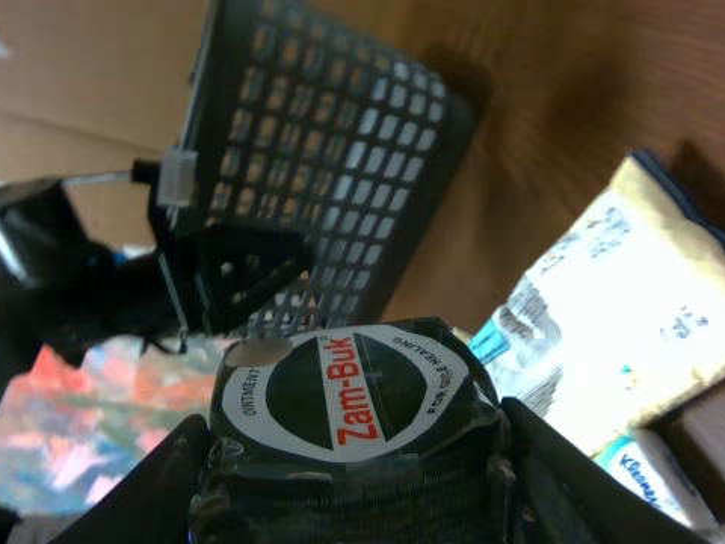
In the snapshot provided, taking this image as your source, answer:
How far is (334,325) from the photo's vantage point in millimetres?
606

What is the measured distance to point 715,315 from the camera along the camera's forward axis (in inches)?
9.28

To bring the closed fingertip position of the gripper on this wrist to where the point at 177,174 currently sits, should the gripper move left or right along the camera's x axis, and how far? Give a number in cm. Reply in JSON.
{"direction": "left", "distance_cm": 12.6}

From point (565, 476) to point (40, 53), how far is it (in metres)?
0.874

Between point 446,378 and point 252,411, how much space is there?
0.037 meters

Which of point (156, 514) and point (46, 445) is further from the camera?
point (46, 445)

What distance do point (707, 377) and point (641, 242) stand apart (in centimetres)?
7.3

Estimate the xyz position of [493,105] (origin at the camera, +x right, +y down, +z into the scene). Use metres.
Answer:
(0.129, -0.165, 0.489)

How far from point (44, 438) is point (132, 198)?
2.448 feet

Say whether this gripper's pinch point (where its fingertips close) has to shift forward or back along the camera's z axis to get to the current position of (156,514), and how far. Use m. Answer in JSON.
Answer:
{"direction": "back", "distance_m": 0.032}

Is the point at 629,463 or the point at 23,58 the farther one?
the point at 23,58

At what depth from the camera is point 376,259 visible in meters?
0.560

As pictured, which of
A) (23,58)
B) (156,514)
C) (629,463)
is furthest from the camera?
(23,58)

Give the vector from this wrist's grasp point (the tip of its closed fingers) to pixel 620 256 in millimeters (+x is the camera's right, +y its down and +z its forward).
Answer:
(146, -43, 181)

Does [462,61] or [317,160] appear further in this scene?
[462,61]

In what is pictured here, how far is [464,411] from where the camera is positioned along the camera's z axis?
0.086 metres

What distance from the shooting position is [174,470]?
0.070 metres

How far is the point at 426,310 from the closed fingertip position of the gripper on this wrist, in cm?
44.3

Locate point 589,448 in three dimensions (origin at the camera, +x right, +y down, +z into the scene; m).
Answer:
(0.134, 0.104, 0.295)

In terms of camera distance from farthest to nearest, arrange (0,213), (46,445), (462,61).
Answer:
(46,445) > (462,61) > (0,213)

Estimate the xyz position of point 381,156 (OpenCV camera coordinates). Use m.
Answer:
(0.018, -0.113, 0.479)

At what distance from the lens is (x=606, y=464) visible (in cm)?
27.8

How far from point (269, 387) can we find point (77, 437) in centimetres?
132.3

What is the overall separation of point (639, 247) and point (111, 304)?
1.117 ft

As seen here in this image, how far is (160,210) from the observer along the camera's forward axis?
1.114 feet

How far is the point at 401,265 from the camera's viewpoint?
583 mm

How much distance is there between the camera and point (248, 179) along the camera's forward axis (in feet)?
1.467
